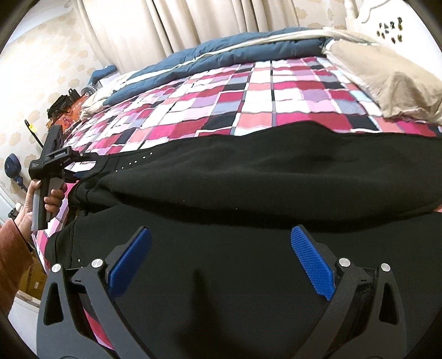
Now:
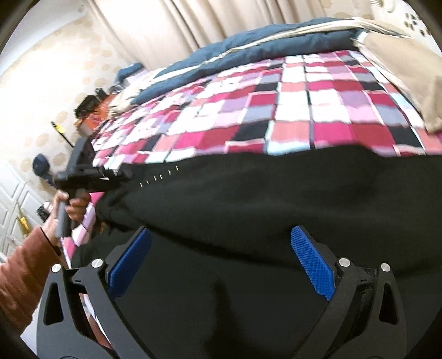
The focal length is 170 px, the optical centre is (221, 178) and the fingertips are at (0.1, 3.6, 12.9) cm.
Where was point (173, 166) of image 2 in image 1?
[147, 152]
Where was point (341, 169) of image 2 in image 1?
[299, 140]
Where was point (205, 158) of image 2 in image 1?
[178, 142]
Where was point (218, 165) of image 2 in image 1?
[190, 146]
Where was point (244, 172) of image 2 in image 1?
[213, 148]
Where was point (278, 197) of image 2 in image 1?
[245, 163]
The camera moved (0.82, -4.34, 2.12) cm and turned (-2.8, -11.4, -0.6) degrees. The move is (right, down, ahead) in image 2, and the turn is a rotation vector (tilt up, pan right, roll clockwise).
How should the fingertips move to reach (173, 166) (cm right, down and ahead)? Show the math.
In image 1: (147, 152)
Lens distortion: too large to triangulate
Estimated depth: about 29.2 cm
Right of the camera: about -8.5 cm
Down from the camera: about -2.1 cm
Offset = (right, down, depth) - fingertips = (-8.5, -2.1, 29.2) - (0.1, 3.6, 12.9) = (-8.6, -5.7, 16.3) cm
Is that point where the fingertips would close? no
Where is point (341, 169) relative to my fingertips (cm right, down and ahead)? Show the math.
In image 1: (299, 140)
Lens distortion: large, but it has little effect on this depth
With the camera's turn undone = (299, 140) rotated by (2.8, 11.4, 0.6) degrees = (347, 127)
Shift in y = 127 - 169 = -42 px
Pixels from centre = 127 - 178 = -51 px
Depth = (focal length * move down - pixels from centre * move ahead) / shift = (170 * (-4.34) - (-51) * 2.12) / (-42) = (-737.8 - (-108.12)) / (-42) = -629.68 / (-42) = 15.0 cm
Right of the camera: about 12.9 cm
Down from the camera: about -1.0 cm
Offset = (right, down, depth) - fingertips = (12.9, -1.0, 15.0) - (0.1, 3.6, 12.9) = (12.8, -4.6, 2.1) cm
Is that point where the fingertips would close? no
